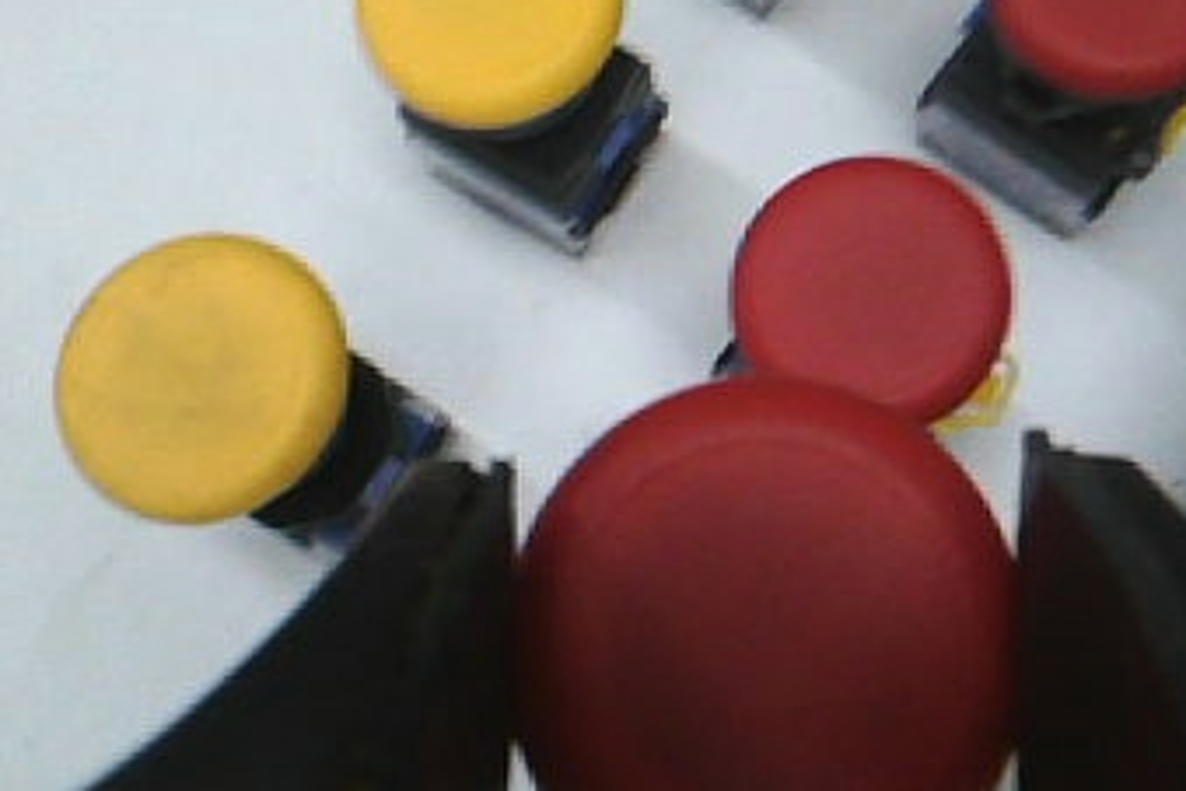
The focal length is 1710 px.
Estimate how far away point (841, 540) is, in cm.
12.4
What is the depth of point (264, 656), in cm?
9.3
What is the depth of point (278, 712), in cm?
8.6
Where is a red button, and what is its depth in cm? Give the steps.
Location: (767, 575)
Endpoints: (519, 651), (1009, 651)
Apparent span = 1009 - 519 = 490 px
Physical span ~ 3.5 cm
Depth = focal length * physical span / apparent span = 1710 * 3.5 / 490 = 12.2 cm
